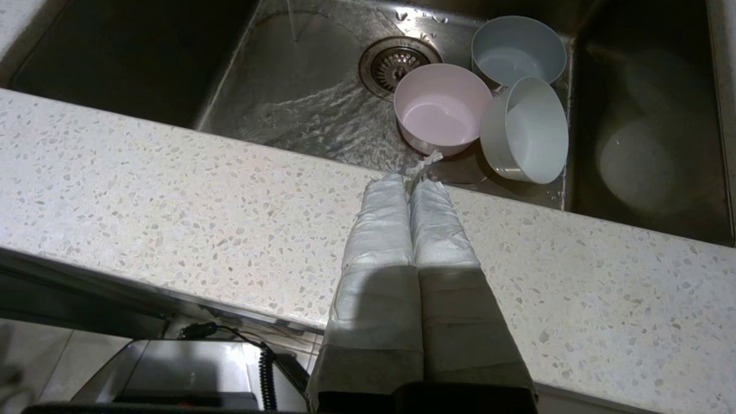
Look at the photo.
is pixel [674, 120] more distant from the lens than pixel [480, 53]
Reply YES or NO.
NO
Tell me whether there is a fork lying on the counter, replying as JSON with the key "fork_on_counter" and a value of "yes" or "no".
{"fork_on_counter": "no"}
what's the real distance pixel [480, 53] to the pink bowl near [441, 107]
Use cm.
10.0 centimeters
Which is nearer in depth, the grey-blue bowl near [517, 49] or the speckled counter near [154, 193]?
the speckled counter
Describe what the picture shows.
A gripper with two fingers wrapped in whitish material reaches over a pale speckled counter toward a metal sink holding a pink bowl and two pale greyish bowls, with water running into it.
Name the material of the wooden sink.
The sink is metal, not wooden.
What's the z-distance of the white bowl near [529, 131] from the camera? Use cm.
45.4 centimeters
